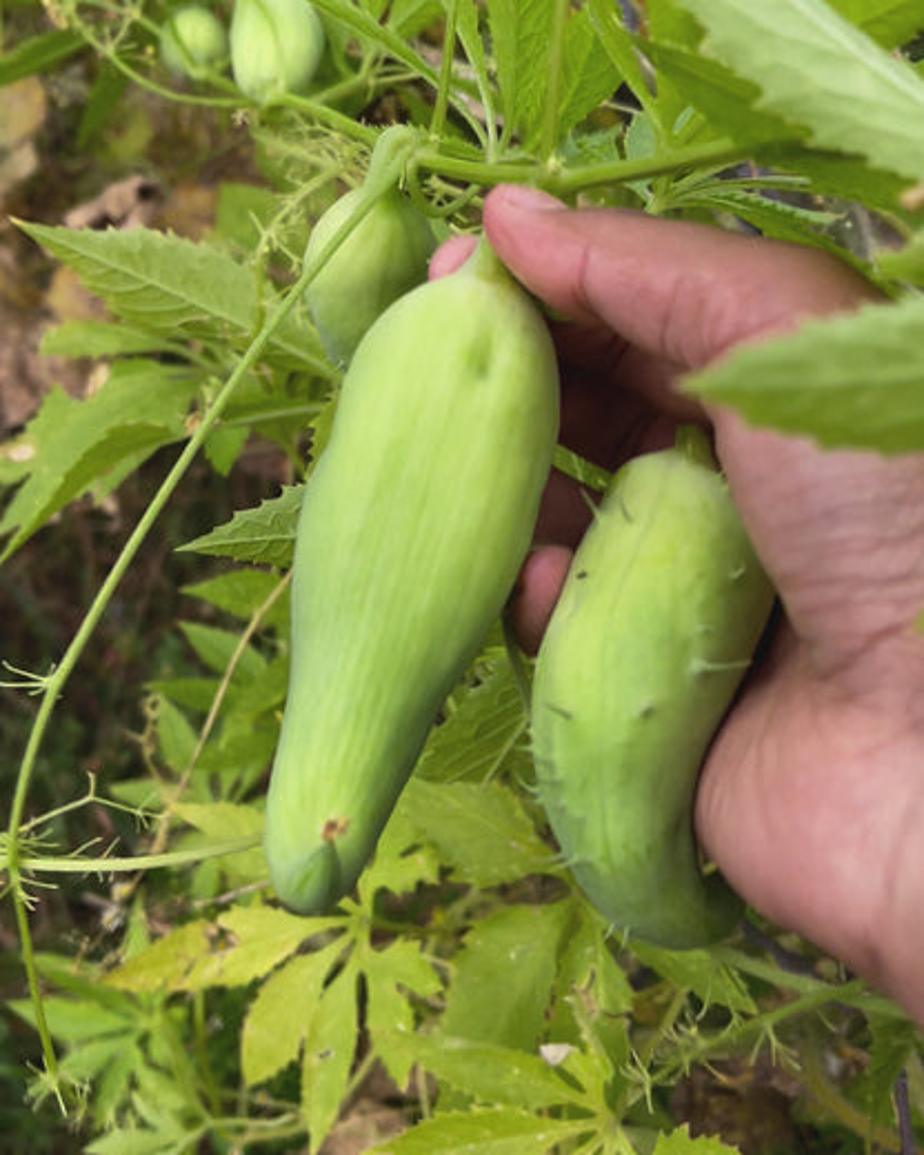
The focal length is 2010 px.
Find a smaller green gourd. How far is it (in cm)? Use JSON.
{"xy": [645, 689], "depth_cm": 35.1}
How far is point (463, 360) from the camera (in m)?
0.35
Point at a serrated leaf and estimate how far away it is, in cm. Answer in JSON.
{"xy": [176, 287], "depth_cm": 48.5}
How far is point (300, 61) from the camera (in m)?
0.51
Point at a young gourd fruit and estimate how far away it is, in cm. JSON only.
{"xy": [405, 560], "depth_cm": 34.3}
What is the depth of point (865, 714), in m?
0.36
